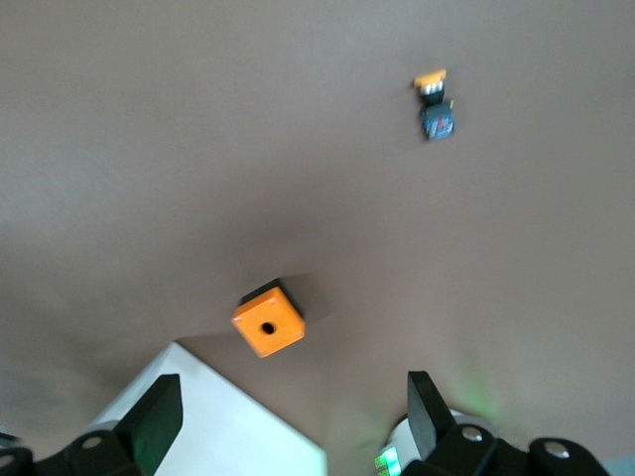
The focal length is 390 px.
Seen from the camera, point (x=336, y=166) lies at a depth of 52.7 centimeters.
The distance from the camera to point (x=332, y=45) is 47.4 centimeters.
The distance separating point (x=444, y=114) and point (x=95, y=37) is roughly 44.3 centimeters.
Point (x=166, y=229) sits 56.1 centimeters from the camera.
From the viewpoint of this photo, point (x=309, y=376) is 65.1 centimeters away.
